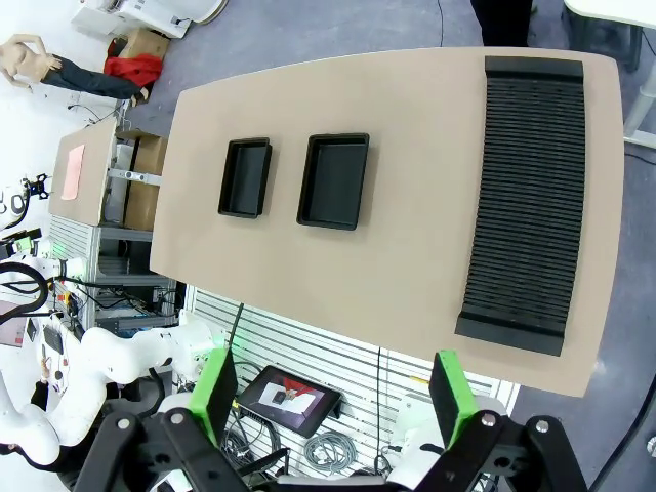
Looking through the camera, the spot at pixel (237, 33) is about 7 feet away.
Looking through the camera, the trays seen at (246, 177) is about 3 feet away.
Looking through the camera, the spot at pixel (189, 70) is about 8 feet away.
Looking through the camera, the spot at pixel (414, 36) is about 5 feet away.
